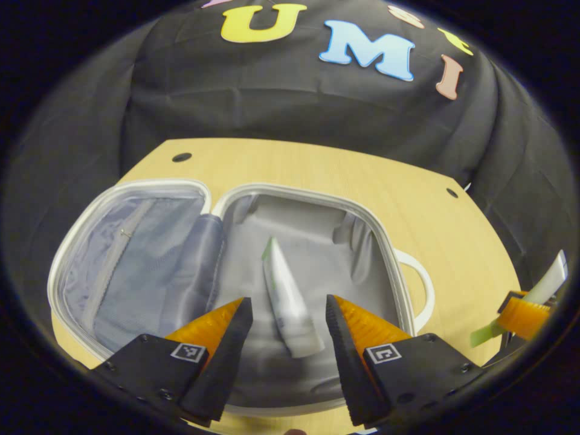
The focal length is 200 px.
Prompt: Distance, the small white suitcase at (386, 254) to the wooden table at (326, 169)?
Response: 363 mm

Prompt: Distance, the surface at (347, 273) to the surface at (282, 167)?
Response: 357 mm

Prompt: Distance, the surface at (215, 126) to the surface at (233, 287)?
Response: 830 mm

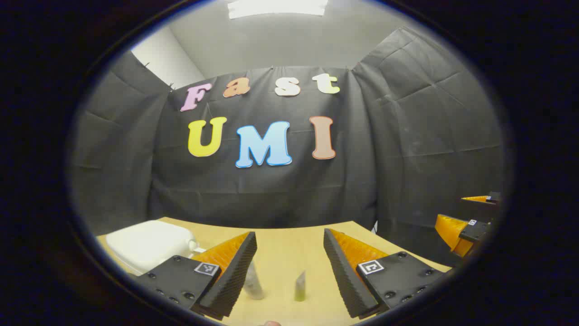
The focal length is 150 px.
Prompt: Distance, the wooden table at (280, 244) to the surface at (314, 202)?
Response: 466 mm

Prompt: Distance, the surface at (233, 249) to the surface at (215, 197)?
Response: 956 mm

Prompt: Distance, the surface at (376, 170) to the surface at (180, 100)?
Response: 1934 mm

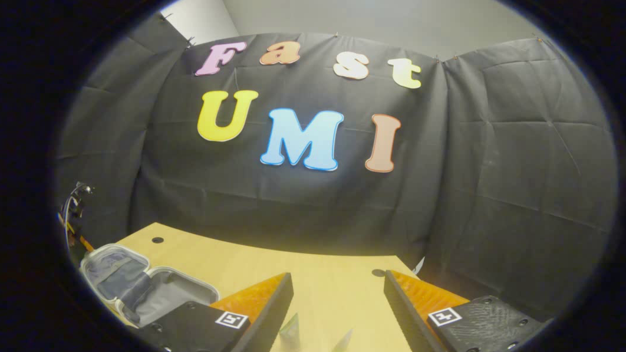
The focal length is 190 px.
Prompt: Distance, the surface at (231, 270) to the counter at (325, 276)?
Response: 305 mm

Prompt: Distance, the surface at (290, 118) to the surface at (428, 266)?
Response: 1054 mm

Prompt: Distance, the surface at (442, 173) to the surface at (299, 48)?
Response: 1107 mm

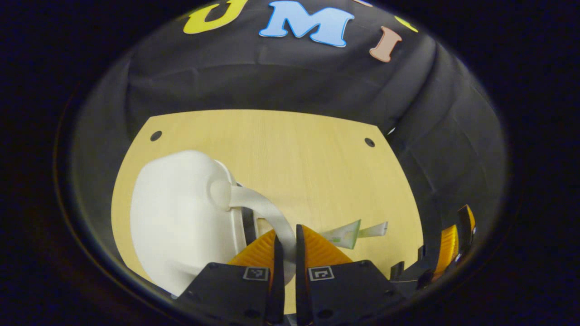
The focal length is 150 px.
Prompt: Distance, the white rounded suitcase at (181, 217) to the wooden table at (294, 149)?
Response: 443 mm

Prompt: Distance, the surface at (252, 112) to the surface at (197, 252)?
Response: 629 mm

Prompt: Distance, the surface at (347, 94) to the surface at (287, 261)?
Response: 866 mm

